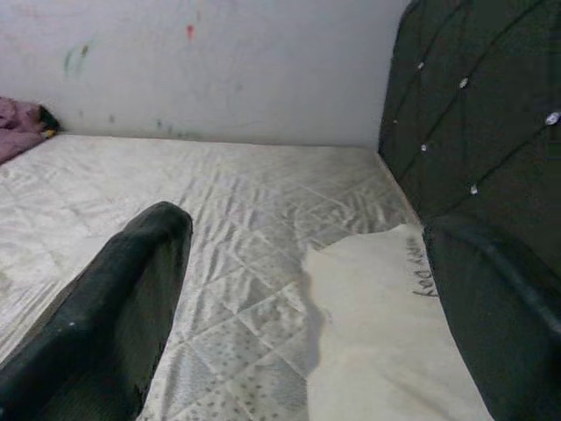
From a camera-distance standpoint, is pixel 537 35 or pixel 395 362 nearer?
pixel 395 362

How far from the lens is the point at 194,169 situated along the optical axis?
114.3cm

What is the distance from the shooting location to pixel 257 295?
675mm

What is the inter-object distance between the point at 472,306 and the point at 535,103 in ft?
1.915

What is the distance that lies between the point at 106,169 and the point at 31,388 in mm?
1197

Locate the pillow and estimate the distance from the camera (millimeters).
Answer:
(394, 324), 408 millimeters

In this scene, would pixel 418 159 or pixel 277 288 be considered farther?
pixel 418 159

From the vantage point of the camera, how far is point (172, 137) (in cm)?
139.4

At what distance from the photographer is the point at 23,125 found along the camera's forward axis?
1271 millimetres

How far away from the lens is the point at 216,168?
1157 mm

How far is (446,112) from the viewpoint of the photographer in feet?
2.603

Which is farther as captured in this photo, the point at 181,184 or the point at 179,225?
the point at 181,184

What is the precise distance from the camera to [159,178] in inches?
42.32

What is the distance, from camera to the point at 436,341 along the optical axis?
15.07 inches

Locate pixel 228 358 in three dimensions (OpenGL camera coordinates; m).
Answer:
(-0.082, -0.236, -0.552)

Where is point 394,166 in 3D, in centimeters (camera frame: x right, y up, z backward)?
(35.9, 12.7, -112.8)

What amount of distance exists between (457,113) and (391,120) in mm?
440

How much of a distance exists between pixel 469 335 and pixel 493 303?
14 mm
